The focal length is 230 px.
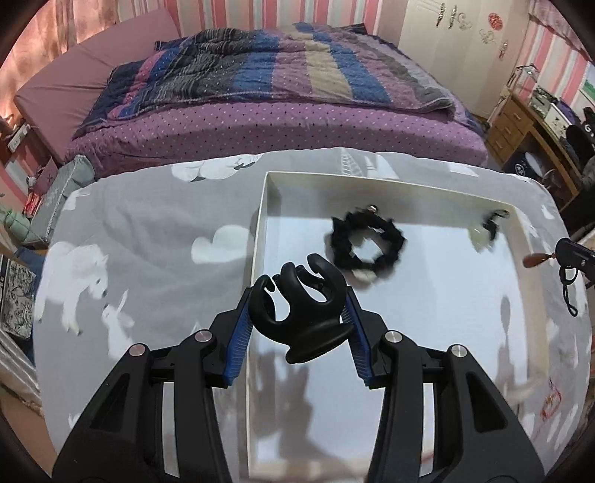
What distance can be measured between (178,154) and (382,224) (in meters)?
0.896

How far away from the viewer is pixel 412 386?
4.9cm

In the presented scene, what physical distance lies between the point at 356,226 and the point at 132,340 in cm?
22.0

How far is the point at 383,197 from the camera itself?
20.5 cm

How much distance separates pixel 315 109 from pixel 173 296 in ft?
2.675

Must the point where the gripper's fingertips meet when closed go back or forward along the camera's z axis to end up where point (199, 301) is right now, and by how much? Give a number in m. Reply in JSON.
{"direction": "forward", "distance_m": 0.037}

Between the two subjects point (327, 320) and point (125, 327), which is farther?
point (125, 327)

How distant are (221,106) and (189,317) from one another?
847 mm

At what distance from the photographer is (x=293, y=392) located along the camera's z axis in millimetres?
140

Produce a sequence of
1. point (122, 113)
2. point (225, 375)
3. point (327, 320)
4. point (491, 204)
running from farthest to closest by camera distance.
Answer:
point (122, 113) > point (491, 204) > point (327, 320) > point (225, 375)

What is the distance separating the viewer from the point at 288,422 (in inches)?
5.03

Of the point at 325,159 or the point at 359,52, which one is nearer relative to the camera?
the point at 325,159

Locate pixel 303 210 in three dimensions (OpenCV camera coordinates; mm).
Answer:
(6, -25, 212)

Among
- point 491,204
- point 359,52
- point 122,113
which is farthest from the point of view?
point 359,52

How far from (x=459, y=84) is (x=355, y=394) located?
2850mm

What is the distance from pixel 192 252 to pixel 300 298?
13.2 centimetres

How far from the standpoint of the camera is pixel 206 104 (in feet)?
2.475

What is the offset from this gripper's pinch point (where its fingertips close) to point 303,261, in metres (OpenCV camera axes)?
(0.006, -0.015, 0.059)

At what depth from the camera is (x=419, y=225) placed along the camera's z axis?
21.5cm

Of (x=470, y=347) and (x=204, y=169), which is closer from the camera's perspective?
(x=470, y=347)

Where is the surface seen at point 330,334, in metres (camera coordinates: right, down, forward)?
(0.013, 0.038, 0.084)

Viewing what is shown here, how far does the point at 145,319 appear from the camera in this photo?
15.6 centimetres

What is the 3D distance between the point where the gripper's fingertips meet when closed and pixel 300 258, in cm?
6.3

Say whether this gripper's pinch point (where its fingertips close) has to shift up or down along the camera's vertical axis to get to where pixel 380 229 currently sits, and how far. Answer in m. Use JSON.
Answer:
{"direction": "up", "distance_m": 0.041}

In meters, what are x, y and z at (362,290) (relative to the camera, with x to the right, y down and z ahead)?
(0.053, 0.044, 0.181)

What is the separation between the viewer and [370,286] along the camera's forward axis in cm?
18.2

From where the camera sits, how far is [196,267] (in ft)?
0.593
